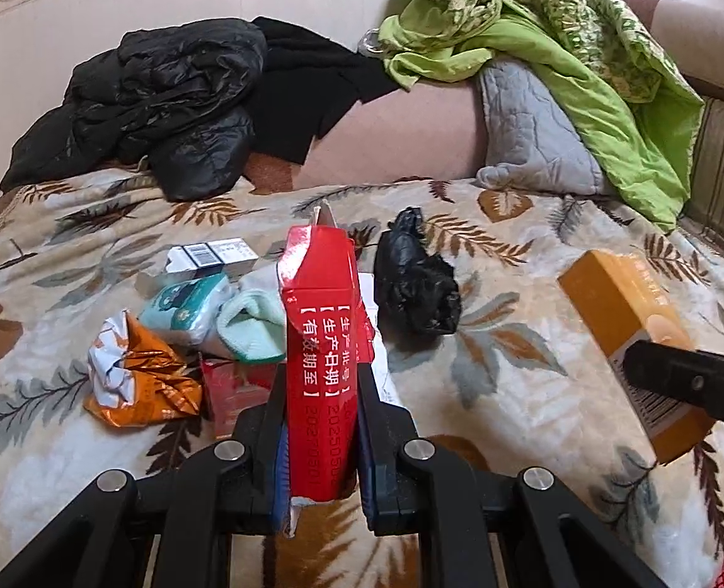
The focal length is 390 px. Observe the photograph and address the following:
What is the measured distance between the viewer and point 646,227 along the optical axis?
0.52 meters

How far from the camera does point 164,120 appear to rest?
495 mm

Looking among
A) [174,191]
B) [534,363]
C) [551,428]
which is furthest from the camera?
[174,191]

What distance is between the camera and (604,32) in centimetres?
62.0

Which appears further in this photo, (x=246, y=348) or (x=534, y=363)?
(x=534, y=363)

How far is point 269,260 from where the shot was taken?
1.315ft

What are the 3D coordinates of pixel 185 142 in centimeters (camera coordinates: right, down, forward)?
(-26.5, -23.1, 51.3)

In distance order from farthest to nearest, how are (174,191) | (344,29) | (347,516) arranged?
(344,29) > (174,191) > (347,516)

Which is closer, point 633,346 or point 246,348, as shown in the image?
point 633,346

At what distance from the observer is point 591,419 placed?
0.23m

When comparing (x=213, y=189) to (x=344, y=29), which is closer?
(x=213, y=189)

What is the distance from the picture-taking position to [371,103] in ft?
2.14

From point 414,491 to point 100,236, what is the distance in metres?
0.47

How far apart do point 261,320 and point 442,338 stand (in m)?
0.14

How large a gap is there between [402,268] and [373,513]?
0.745ft

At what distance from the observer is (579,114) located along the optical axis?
2.066ft

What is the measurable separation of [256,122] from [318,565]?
62.3 cm

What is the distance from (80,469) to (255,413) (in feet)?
0.57

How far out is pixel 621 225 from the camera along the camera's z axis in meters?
0.57

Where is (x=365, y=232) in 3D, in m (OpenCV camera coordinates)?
(0.005, -0.074, 0.465)

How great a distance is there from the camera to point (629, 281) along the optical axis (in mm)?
149

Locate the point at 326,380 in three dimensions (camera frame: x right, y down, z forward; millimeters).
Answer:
(-8, 20, 88)

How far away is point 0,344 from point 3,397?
7.3cm
